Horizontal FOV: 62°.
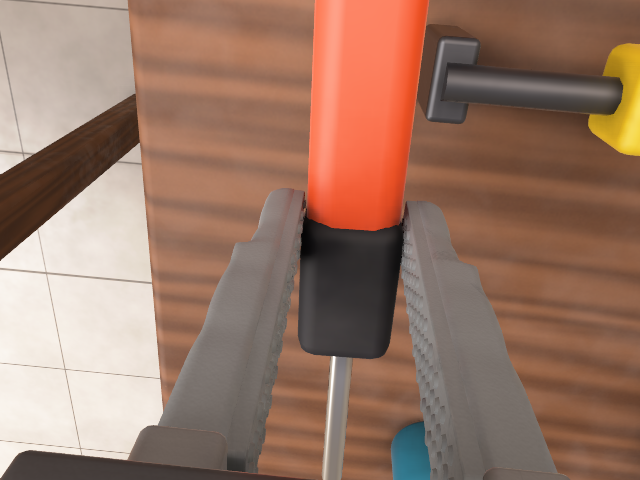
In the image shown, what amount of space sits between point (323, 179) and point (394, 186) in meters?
0.020

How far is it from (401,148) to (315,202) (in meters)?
0.028

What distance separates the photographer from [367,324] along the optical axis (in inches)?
6.46

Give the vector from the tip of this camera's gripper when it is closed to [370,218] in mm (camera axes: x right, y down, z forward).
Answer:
(4, 1, -18)

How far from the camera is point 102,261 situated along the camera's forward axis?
1244 mm

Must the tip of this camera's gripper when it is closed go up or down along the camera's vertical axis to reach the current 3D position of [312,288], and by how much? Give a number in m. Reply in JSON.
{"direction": "down", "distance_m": 0.021}

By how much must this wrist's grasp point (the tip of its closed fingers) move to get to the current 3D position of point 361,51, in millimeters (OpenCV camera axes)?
(0, -39, -39)

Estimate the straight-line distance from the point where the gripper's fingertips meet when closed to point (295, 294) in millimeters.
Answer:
178

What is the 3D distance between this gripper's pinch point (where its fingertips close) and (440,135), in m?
0.139

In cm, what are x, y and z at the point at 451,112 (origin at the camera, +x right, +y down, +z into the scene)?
(5.7, -5.5, 23.0)

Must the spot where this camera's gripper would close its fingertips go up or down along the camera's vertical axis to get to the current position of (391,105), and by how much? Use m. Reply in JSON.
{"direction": "up", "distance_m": 0.028}

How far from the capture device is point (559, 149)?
28.6cm

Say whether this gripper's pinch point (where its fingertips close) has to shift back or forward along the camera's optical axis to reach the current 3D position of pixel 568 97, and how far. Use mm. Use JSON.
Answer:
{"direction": "forward", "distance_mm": 48}

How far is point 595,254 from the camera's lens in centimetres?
31.4

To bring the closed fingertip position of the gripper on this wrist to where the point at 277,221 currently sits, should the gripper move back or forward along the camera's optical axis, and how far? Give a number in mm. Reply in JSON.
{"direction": "back", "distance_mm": 26}

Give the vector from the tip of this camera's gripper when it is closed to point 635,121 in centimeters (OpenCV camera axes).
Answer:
(11.4, -4.0, 4.1)

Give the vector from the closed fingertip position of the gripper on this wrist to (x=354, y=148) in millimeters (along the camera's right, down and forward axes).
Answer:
(-1, -18, -27)

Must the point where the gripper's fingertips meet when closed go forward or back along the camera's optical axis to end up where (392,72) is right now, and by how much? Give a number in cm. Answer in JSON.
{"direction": "back", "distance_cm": 3.7}

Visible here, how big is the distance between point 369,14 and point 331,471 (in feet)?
0.543

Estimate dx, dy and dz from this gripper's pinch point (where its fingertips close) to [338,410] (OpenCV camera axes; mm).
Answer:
(-4, 68, 24)
